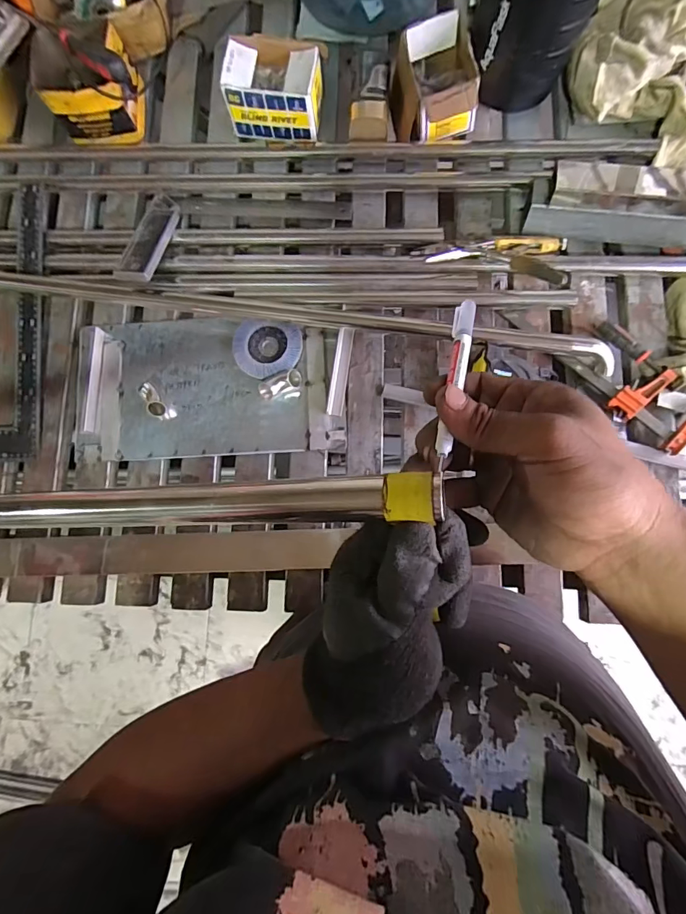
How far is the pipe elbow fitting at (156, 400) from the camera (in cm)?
59.7
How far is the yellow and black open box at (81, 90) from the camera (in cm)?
62.3
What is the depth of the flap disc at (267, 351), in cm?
60.2
